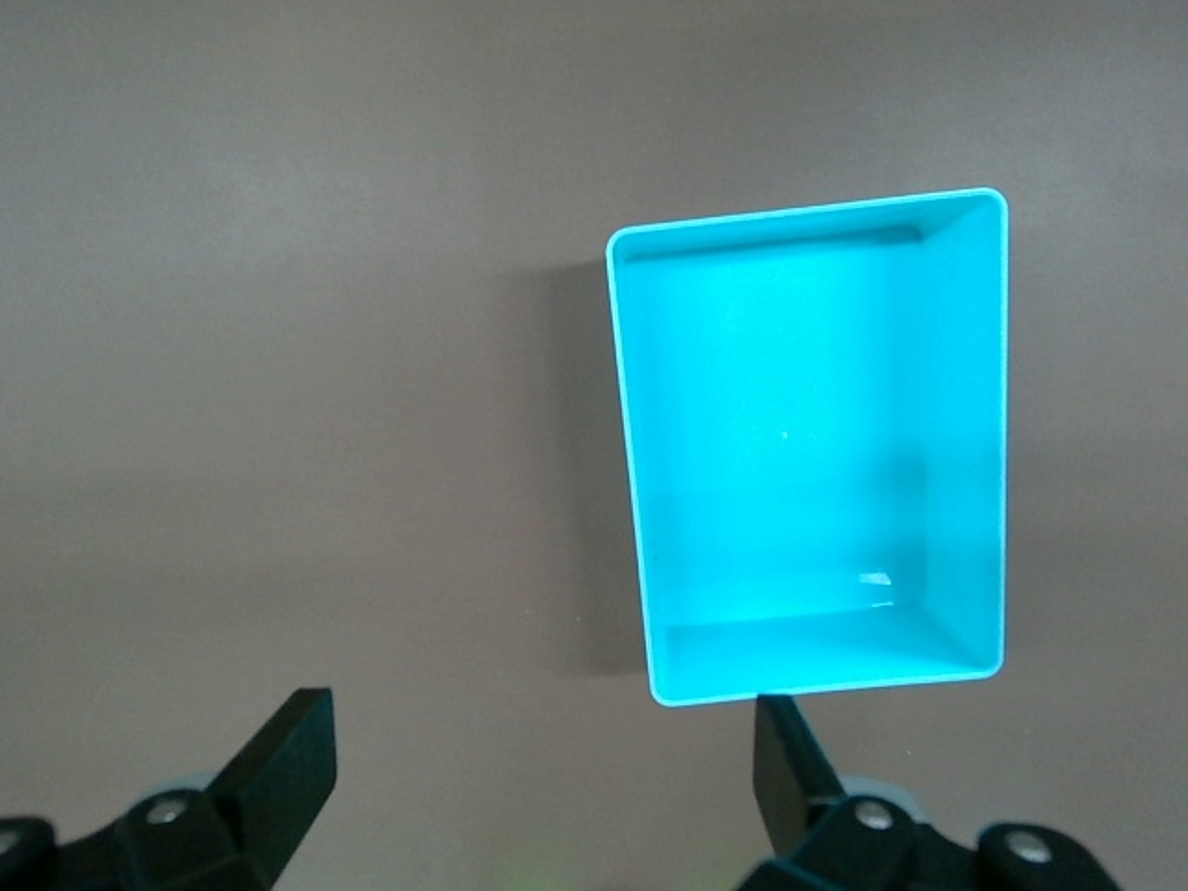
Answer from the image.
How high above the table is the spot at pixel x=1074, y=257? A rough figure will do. 0 centimetres
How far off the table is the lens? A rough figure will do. 55 centimetres
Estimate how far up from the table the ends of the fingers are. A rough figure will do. 40 centimetres
